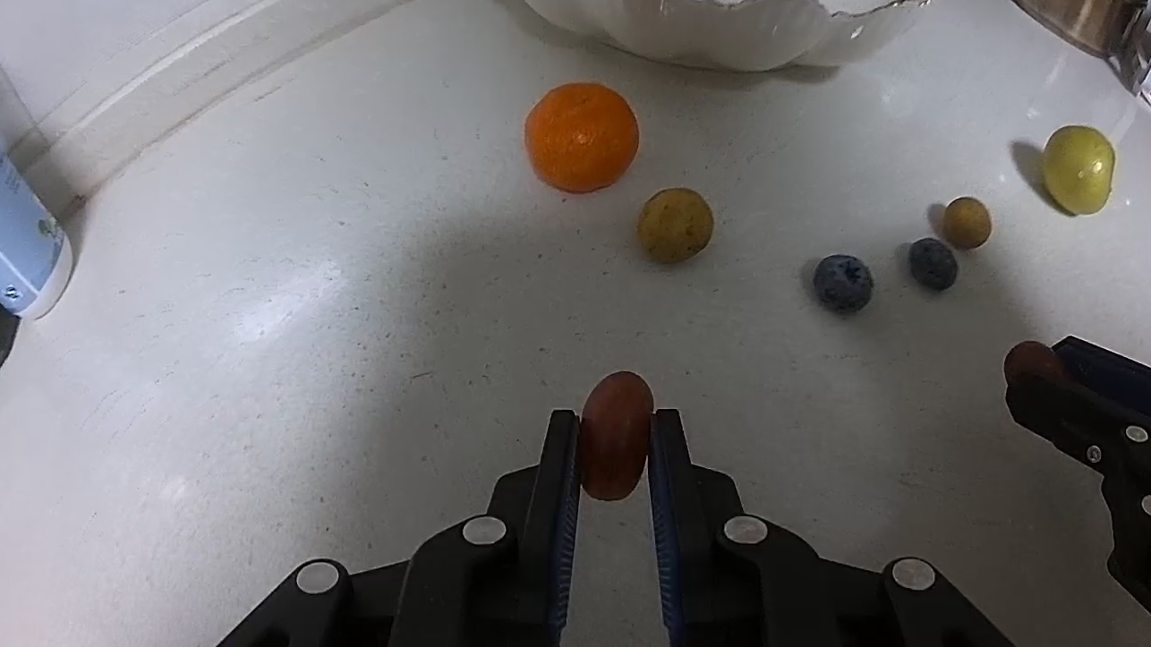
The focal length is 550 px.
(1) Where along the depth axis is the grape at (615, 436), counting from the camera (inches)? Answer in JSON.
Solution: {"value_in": 4.4}
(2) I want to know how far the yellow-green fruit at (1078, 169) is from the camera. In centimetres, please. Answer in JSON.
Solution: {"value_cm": 20.1}
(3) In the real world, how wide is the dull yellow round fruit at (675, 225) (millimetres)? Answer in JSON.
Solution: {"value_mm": 29}
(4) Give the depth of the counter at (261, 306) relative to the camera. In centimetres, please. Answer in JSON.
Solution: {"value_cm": 18.6}
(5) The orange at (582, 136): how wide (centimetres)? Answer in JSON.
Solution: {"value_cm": 4.4}
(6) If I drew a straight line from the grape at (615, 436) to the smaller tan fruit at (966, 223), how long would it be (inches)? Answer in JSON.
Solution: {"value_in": 7.2}
